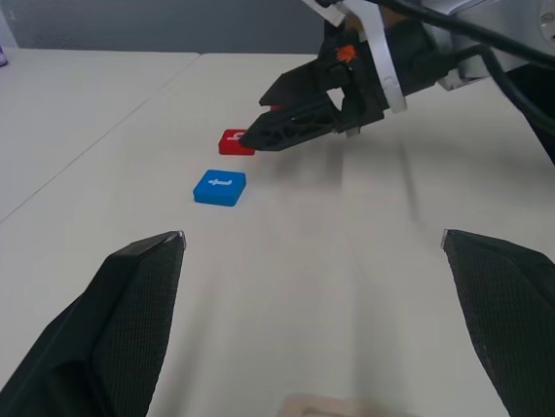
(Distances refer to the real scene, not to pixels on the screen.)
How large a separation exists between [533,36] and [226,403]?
9.88 inches

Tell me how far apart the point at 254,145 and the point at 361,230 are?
3.83 inches

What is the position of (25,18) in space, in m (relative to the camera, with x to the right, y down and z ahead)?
(-0.514, -0.390, 0.777)

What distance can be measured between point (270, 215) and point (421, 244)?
0.324ft

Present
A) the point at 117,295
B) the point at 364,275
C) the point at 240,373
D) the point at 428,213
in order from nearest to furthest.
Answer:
the point at 117,295 → the point at 240,373 → the point at 364,275 → the point at 428,213

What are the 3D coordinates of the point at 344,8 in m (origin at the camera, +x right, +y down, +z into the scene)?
(0.038, -0.114, 0.214)

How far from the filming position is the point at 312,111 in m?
0.24

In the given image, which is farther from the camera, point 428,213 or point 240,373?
point 428,213

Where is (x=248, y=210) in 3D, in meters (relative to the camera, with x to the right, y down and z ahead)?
(-0.020, 0.002, 0.267)

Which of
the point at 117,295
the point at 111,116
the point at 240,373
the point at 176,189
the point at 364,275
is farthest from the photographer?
the point at 111,116

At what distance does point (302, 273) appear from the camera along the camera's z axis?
219mm

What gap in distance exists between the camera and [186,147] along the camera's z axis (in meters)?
0.35

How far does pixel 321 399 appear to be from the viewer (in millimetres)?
157

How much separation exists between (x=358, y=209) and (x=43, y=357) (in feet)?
0.73

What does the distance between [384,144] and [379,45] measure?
11.9 centimetres

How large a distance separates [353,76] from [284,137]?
0.198 feet

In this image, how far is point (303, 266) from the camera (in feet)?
0.73

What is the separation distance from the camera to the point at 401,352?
0.576 feet

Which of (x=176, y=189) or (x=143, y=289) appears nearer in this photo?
(x=143, y=289)

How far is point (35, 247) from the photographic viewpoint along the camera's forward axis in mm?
250

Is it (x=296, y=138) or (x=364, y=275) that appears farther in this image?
(x=296, y=138)

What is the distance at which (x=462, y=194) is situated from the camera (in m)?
0.27

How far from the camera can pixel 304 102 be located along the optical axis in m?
0.25
